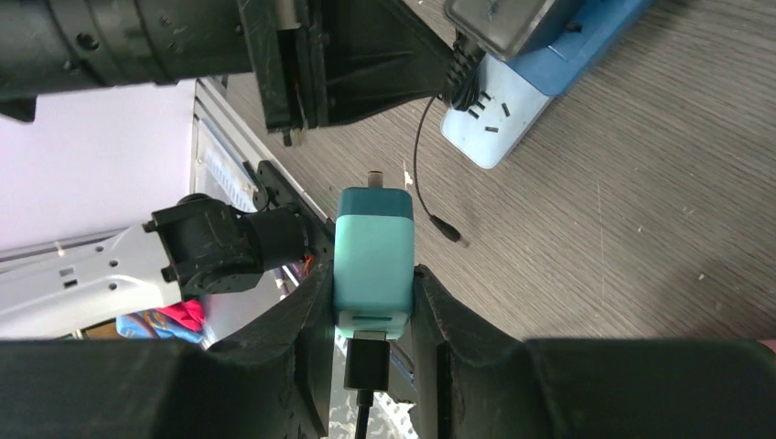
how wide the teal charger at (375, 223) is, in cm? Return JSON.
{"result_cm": 2.6}

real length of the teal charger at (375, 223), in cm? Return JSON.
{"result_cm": 4.9}

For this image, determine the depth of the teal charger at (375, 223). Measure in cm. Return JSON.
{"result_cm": 13.2}

